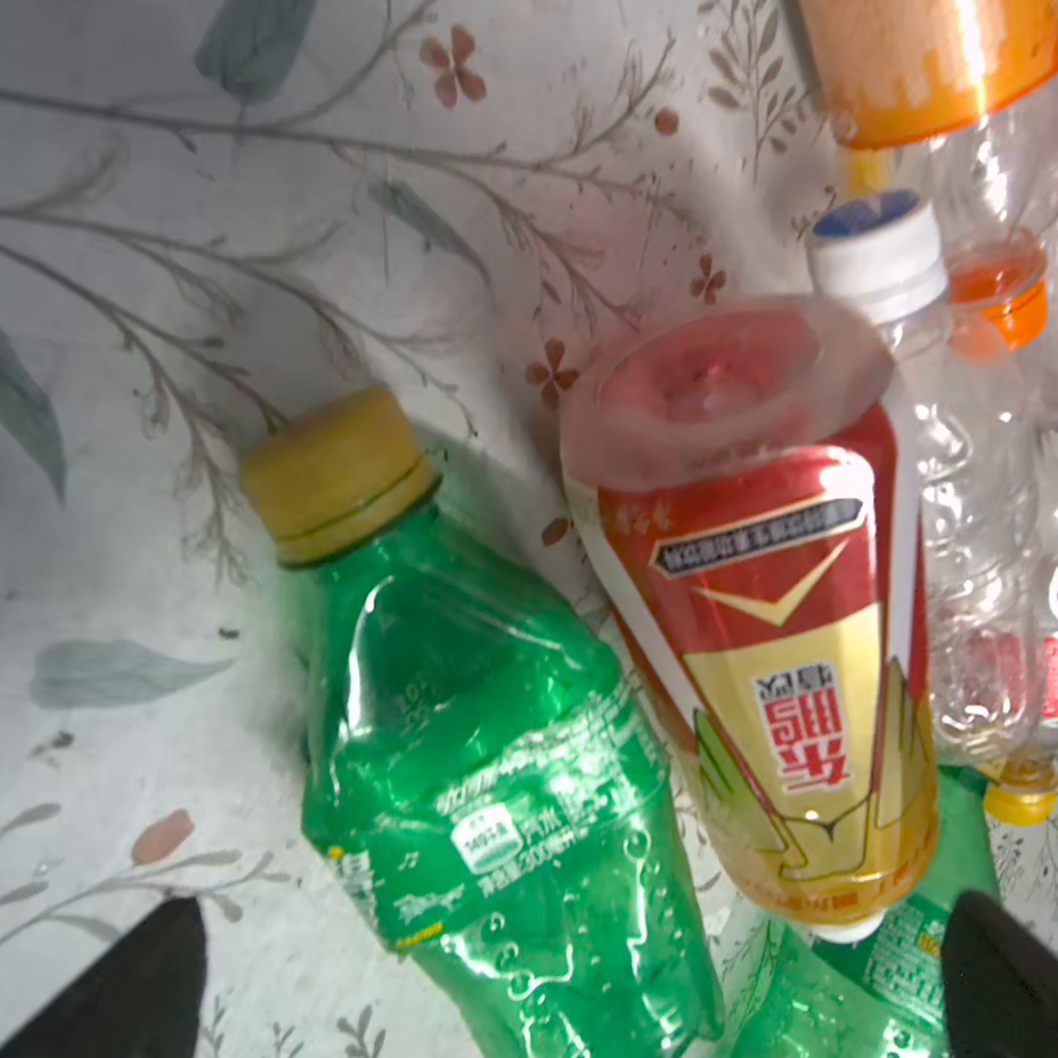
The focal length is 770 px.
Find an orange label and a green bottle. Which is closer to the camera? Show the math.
Orange label: pixel (945, 19), depth ≈ 16.9 cm
Green bottle: pixel (489, 812), depth ≈ 14.4 cm
Comparison: 14.4 < 16.9
Answer: green bottle
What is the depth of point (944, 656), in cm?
22.0
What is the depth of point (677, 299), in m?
0.200
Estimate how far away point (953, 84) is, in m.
0.176
